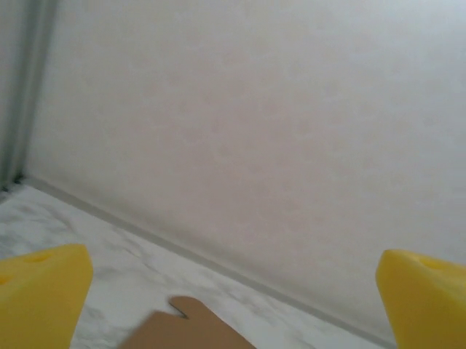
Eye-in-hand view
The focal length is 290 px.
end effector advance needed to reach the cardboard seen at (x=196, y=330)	20.2 cm
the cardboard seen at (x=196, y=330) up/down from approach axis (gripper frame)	down: 37.2 cm
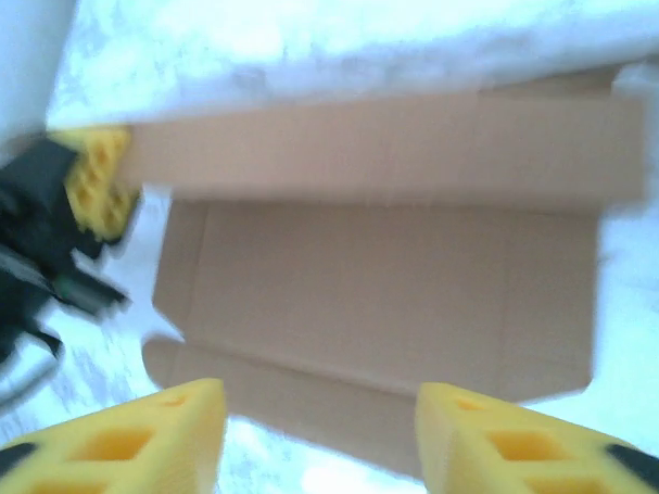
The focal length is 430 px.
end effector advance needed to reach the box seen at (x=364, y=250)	22.0 cm
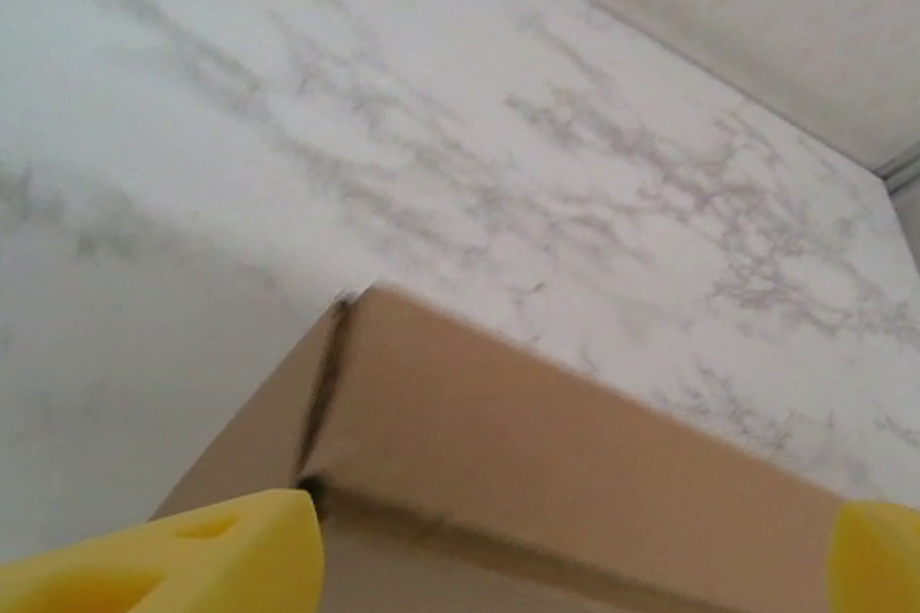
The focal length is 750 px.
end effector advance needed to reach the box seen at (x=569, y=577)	3.3 cm
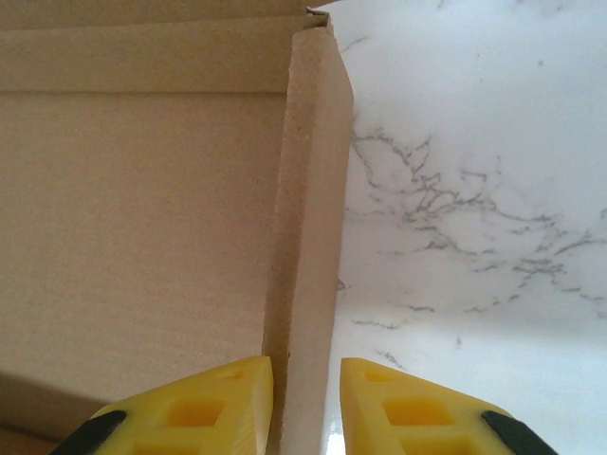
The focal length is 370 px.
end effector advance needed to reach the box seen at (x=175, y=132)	8.2 cm
